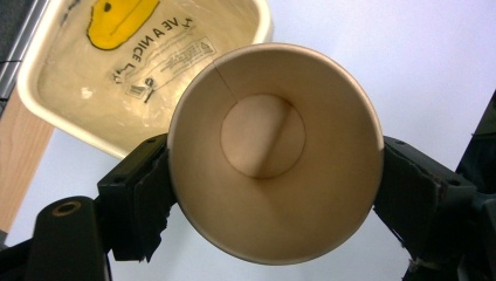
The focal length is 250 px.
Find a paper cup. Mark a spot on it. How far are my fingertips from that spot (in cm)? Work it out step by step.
Where the fingertips would meet: at (269, 157), depth ≈ 11.4 cm
Paper cup: at (275, 152), depth ≈ 16.3 cm
Ahead = object depth − fingertip depth = 16.3 − 11.4 = 4.9 cm
Right of the fingertips ≈ 0.8 cm
Down from the fingertips ≈ 0.0 cm
Total distance = √(ahead² + right² + down²) = √(4.9² + 0.8² + 0.0²) = 5.0 cm
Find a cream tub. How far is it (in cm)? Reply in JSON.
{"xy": [146, 70], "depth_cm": 31.7}
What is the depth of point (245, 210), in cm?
12.0
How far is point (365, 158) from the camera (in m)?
0.092
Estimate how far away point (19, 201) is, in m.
0.372
